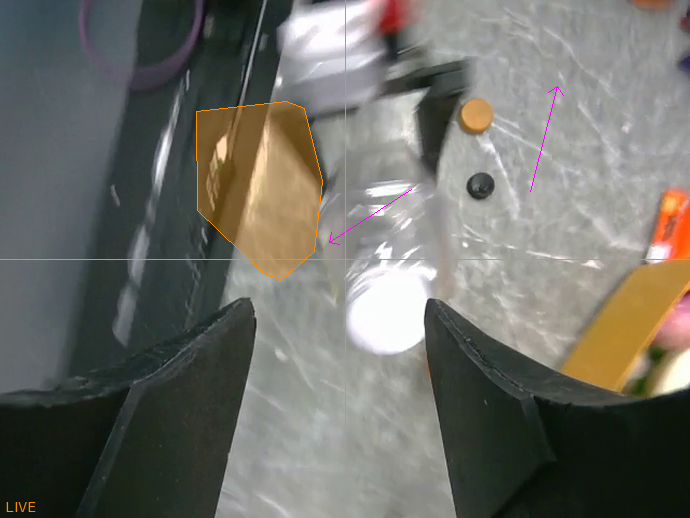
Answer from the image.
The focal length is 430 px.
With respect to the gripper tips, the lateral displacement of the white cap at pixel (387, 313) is 2.1 cm right.
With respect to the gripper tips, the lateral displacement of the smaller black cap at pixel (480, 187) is 15.1 cm right.
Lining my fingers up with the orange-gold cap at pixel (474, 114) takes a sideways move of 14.5 cm right.
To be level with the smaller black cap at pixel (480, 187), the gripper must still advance 29.8 cm.
